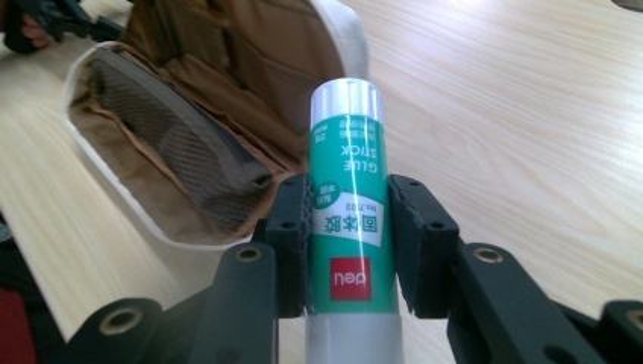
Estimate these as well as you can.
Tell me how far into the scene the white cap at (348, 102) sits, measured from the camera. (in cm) 11 cm.
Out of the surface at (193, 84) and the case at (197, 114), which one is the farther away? The surface at (193, 84).
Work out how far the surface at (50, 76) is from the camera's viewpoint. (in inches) 13 in.
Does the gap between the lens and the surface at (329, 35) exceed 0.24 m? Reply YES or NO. NO.
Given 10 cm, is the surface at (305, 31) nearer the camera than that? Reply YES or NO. NO.
